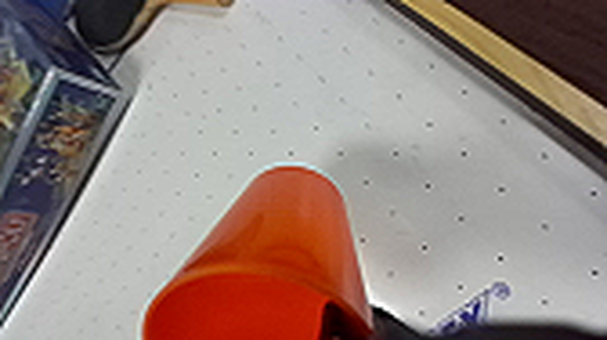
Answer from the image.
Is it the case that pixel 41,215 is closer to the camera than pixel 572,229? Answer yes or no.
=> No
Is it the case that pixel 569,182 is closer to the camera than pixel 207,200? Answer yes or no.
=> Yes
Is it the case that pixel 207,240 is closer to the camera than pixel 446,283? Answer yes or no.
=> Yes
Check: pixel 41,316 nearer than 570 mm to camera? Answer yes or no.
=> Yes
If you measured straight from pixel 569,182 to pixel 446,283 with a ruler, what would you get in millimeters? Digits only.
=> 78
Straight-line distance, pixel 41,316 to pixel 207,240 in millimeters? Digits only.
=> 380
